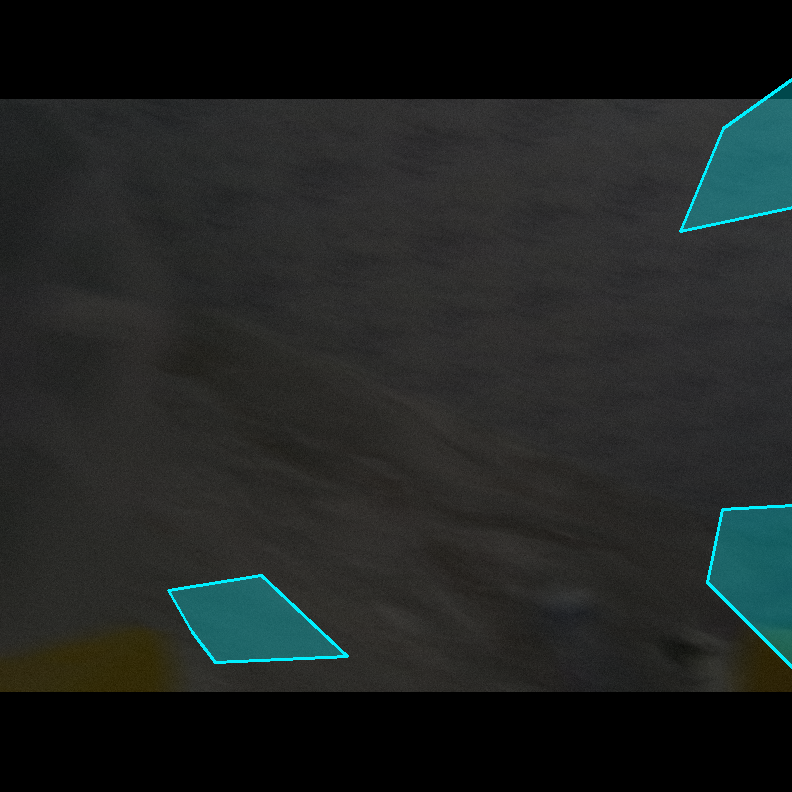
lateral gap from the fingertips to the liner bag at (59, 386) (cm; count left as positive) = 9
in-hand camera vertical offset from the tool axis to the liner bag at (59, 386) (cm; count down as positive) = -3
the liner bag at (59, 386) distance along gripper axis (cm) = 5
